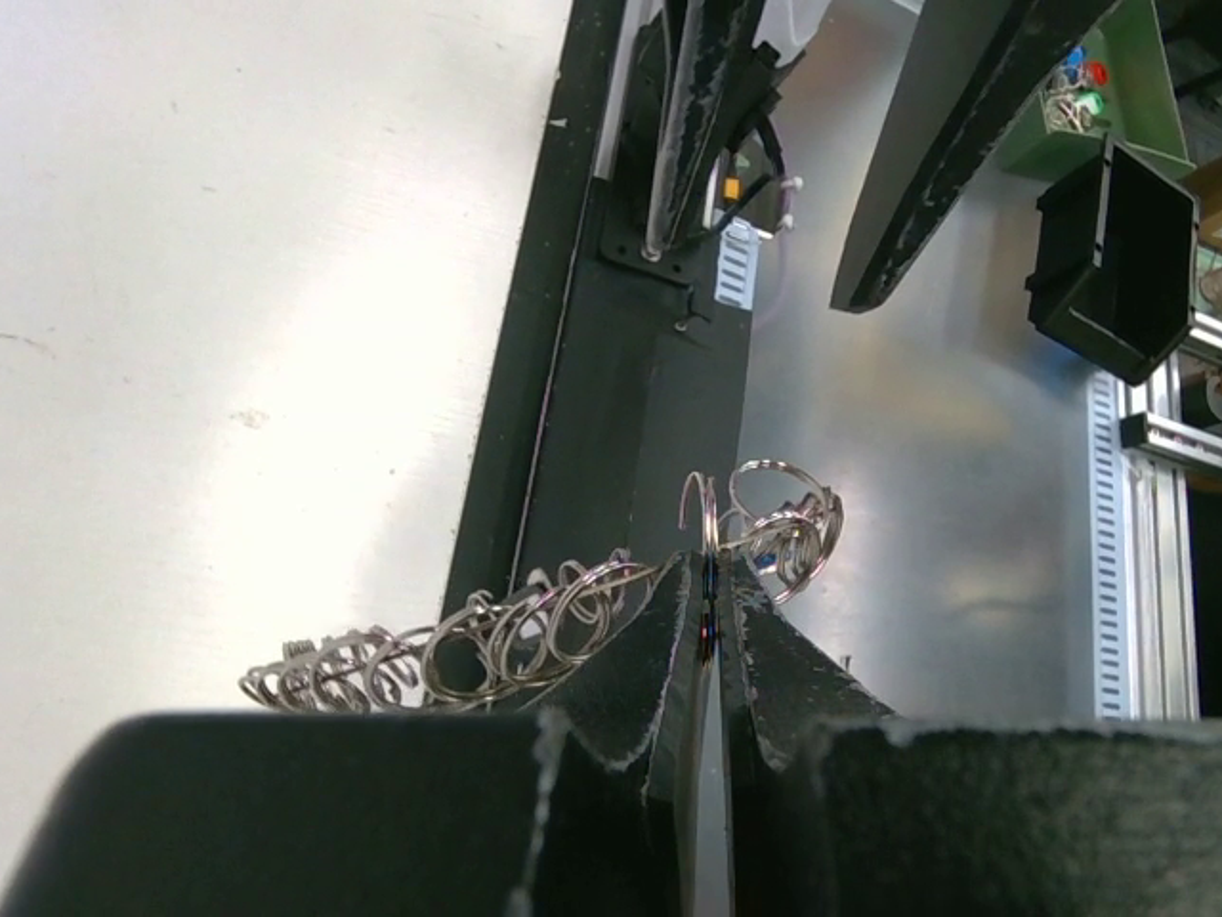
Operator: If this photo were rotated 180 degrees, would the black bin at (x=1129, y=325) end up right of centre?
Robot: no
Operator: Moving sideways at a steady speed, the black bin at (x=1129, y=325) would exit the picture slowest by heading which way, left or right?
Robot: left
